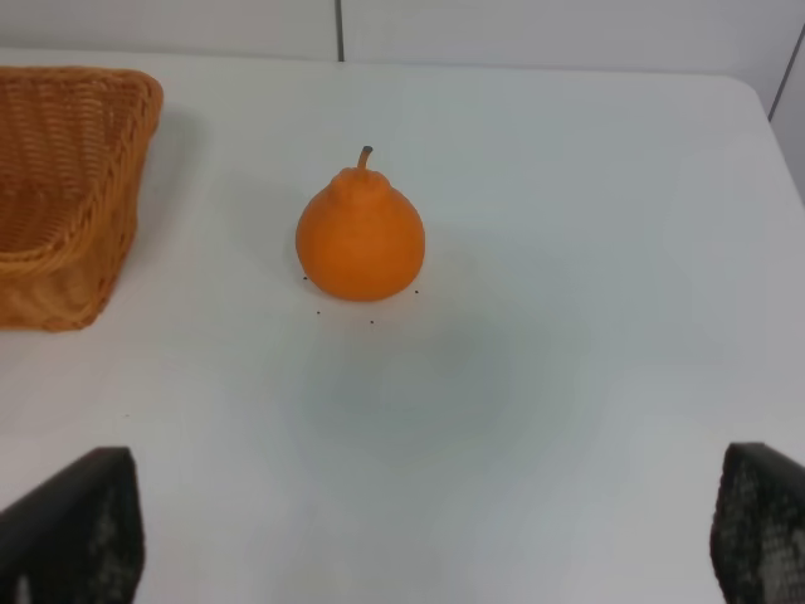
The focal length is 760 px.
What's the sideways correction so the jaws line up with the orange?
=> The lateral move that lines the hand up with the orange is 2.6 centimetres left.
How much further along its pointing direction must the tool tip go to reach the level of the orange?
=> In the gripper's forward direction, the gap from the tips to the orange measures 34.3 centimetres.
